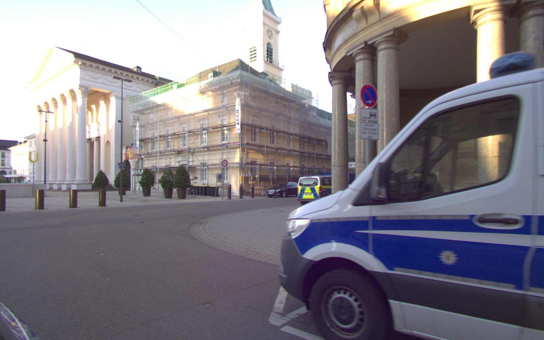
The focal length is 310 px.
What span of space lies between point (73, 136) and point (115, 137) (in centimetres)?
609

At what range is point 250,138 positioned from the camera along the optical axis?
1336 inches

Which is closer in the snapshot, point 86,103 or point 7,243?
point 7,243

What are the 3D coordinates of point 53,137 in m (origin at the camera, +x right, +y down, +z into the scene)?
(-37.24, -5.32, 52.40)

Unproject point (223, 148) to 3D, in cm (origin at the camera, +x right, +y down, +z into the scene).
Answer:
(-530, -225, 3403)

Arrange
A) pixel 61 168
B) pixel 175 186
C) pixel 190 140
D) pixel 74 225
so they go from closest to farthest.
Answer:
pixel 74 225
pixel 175 186
pixel 190 140
pixel 61 168

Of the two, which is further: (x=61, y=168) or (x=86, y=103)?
(x=61, y=168)

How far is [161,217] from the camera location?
13.8m

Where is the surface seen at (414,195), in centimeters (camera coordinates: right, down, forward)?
(112, 19, 248)

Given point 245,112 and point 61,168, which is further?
point 61,168

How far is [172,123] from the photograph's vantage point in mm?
40178

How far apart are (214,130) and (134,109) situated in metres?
15.6

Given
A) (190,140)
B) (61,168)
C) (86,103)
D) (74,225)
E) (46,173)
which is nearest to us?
(74,225)

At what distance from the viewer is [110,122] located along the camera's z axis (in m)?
50.0

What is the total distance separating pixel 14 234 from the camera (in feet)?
28.9

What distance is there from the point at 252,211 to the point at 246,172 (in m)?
14.8

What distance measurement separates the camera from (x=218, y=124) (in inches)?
1366

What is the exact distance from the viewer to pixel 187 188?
92.1ft

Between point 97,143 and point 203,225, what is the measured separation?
51.5m

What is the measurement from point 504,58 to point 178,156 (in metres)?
38.7

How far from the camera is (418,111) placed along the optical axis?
270 centimetres

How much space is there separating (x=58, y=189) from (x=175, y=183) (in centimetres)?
3326

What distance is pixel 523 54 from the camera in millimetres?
2257
